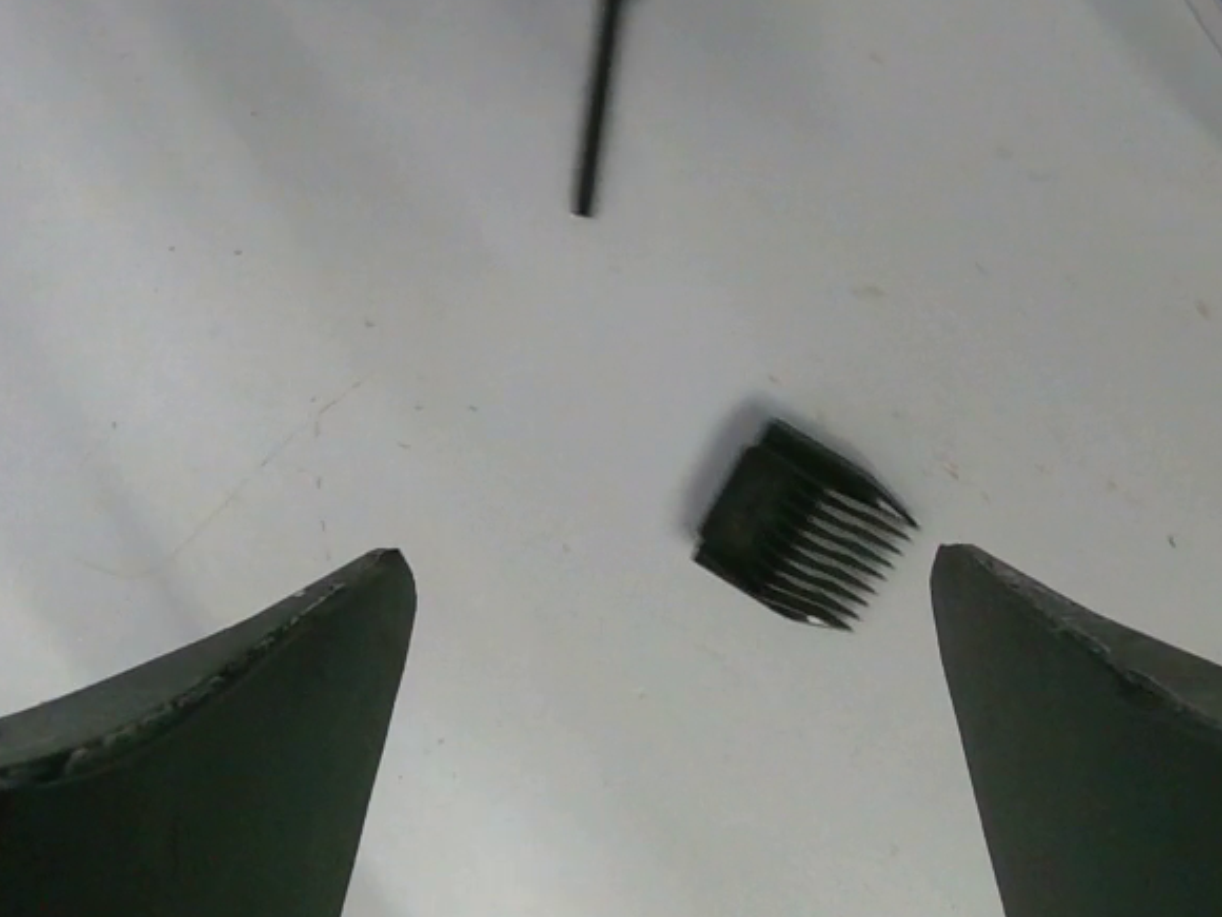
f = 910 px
What gripper opening do I need for the comb at <805, 528> in cm?
about 5.3 centimetres
